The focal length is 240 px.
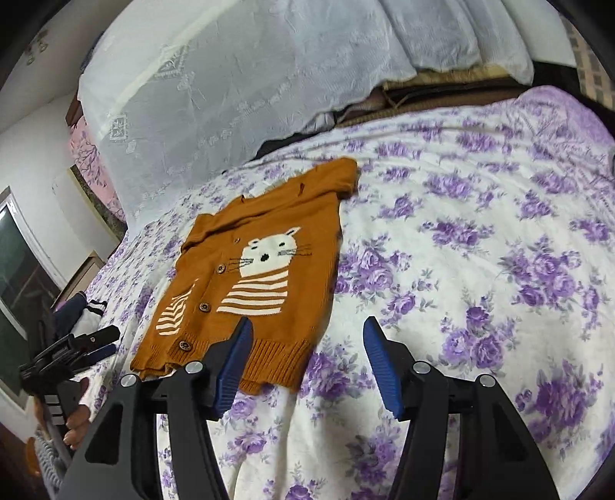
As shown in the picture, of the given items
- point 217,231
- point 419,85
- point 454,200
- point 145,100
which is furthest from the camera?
point 145,100

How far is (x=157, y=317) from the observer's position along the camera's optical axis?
29.3 cm

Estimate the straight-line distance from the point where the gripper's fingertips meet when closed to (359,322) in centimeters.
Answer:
5.1

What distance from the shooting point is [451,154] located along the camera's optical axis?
0.282 meters

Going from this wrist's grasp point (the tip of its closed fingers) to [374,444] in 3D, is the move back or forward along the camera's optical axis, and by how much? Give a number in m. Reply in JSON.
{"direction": "back", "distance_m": 0.031}

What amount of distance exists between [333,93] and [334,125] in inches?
4.45

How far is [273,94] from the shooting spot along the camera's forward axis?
0.623 meters

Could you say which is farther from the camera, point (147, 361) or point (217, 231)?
point (217, 231)

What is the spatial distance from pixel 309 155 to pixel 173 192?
0.758 metres

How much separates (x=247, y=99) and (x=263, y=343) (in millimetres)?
794

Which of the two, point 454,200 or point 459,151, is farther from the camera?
point 459,151

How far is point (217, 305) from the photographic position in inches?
9.09

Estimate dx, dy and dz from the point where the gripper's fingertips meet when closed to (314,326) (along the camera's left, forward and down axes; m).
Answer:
(-0.002, 0.045, 0.012)

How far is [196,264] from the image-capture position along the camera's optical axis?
34.9cm

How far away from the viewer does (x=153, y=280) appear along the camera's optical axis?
0.386 m

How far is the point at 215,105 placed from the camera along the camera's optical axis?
26.40 inches

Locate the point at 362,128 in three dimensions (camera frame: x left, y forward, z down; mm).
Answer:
(-118, 459, -297)

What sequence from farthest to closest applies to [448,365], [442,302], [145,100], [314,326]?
[145,100], [314,326], [442,302], [448,365]

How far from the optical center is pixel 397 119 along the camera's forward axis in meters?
0.422

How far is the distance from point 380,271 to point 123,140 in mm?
1244

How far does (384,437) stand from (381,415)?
0.047ft

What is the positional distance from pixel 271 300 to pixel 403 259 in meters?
0.122

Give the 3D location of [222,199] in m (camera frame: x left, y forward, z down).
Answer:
(0.232, 0.587, -0.166)

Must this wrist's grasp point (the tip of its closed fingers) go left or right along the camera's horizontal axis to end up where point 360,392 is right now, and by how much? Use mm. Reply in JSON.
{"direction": "right", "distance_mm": 30}

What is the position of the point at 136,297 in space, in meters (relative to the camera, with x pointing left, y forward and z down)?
(0.330, 0.361, 0.067)

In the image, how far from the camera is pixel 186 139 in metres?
0.768

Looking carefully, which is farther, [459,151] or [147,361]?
[459,151]
